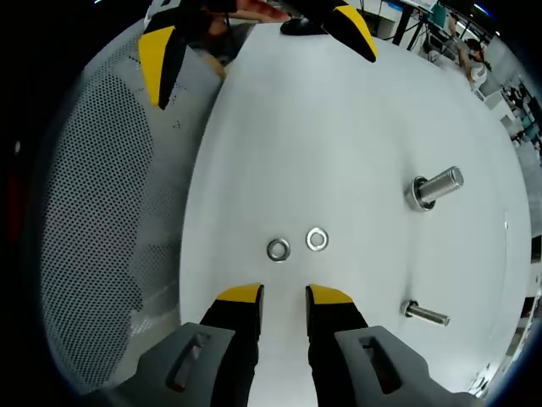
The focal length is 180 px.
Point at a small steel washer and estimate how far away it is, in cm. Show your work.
Position in the image: (281, 242)
Opposite edges: (267, 250), (290, 250)
Apparent span = 290 − 267 = 23 px
Actual span ≈ 1.9 cm
Depth = focal length × actual span / apparent span = 180 × 1.9 / 23 = 14.9 cm
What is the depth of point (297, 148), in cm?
16.7
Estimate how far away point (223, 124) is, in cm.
18.0
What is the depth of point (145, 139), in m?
0.125
